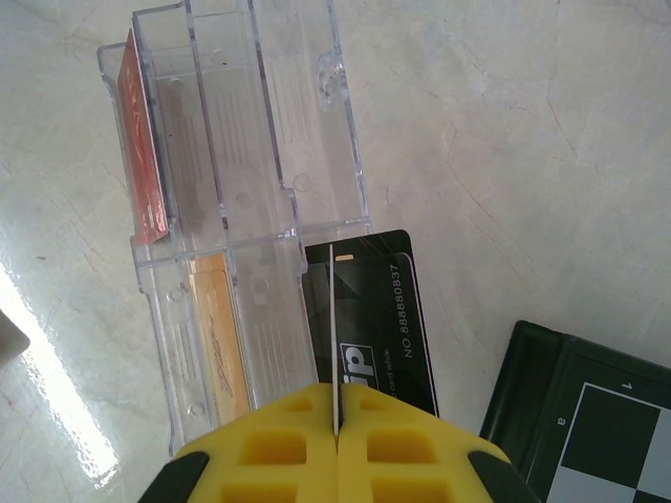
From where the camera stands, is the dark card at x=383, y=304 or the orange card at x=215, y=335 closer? the dark card
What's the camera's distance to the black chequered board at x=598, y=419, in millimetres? about 191 millimetres
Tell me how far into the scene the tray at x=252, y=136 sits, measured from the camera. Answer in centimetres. about 21.8 centimetres
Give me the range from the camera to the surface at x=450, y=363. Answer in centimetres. about 22.7 centimetres
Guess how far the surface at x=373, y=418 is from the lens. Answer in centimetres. about 7.3 centimetres
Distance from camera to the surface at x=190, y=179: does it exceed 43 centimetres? no
